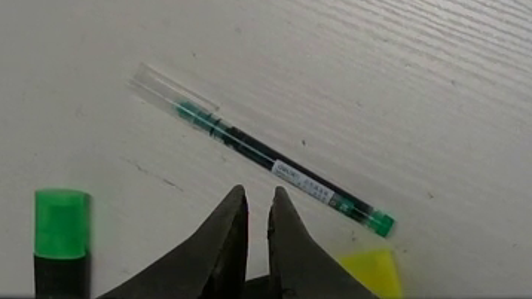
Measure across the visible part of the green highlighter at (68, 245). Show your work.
Actual span ≈ 2.7 cm
Edges: (33, 245), (89, 245)
Span in the image = 89 - 33 = 56 px
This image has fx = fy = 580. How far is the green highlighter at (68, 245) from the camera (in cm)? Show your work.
Depth = focal length * actual span / span in the image = 580 * 2.7 / 56 = 28.0 cm
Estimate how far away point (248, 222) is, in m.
0.119
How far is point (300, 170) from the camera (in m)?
0.266
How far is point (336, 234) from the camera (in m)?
0.264
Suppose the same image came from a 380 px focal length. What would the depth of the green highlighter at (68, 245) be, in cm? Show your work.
Depth = focal length * actual span / span in the image = 380 * 2.7 / 56 = 18.3 cm
